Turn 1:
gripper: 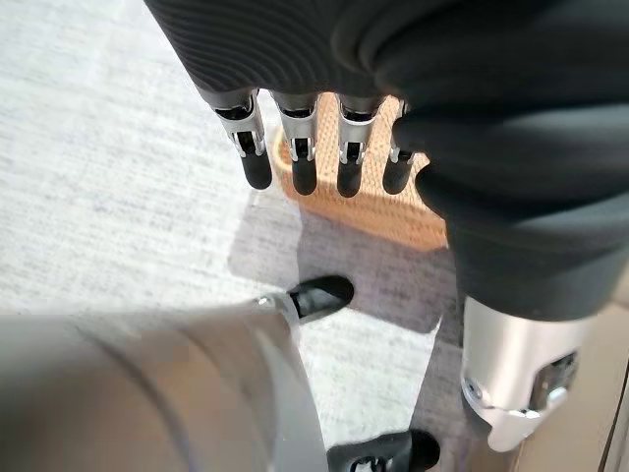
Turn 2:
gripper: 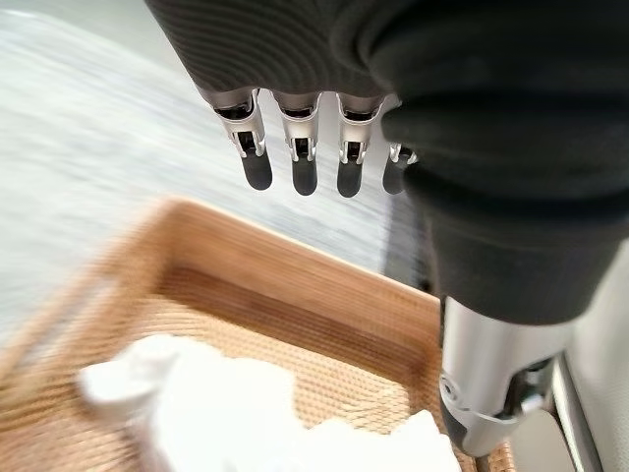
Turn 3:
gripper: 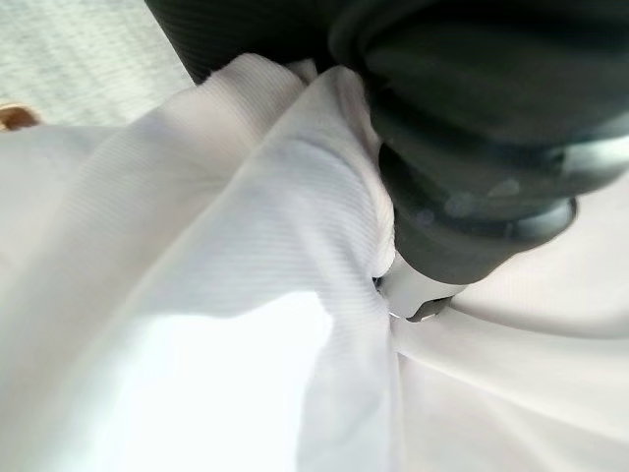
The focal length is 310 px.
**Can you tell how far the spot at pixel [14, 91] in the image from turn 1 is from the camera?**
0.588 metres

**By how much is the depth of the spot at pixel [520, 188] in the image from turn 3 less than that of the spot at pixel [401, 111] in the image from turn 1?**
0.032 metres

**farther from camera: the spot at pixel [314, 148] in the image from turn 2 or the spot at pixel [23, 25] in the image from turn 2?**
The spot at pixel [23, 25] in the image from turn 2

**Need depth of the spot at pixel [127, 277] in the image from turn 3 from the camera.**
0.067 metres

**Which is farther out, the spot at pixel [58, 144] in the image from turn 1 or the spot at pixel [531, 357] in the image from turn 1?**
The spot at pixel [58, 144] in the image from turn 1

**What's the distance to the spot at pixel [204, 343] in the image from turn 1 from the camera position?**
0.154 metres

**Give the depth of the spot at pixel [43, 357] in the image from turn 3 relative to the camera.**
0.060 metres

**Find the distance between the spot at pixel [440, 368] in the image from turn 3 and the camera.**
0.094 metres

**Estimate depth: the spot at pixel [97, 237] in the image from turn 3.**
0.069 metres

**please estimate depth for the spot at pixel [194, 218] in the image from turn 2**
0.318 metres

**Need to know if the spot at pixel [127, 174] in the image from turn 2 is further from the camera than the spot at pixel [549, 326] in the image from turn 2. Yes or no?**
Yes

